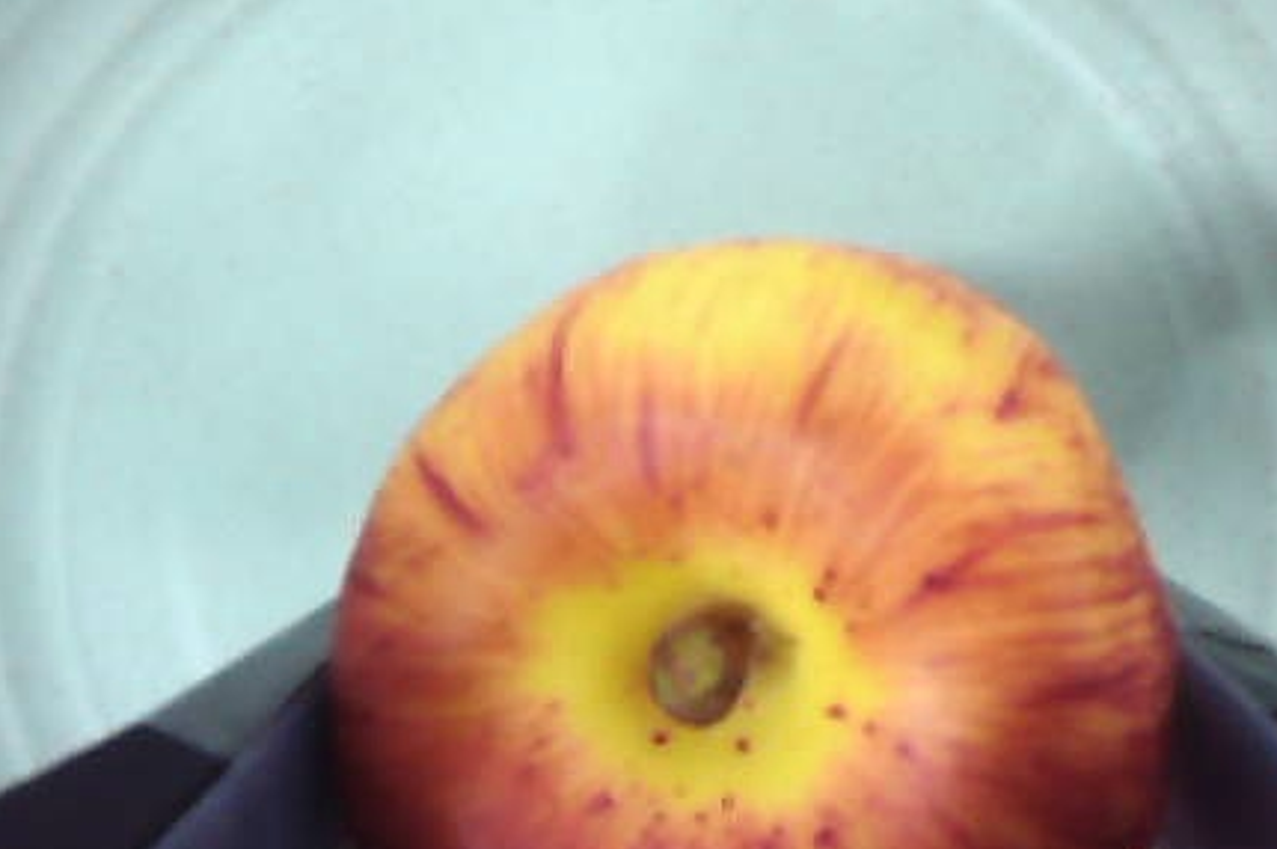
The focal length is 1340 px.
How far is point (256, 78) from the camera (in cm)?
17.2
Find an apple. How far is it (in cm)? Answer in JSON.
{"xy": [758, 621], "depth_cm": 9.4}
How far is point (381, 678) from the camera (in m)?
0.099
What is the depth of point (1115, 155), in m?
0.165
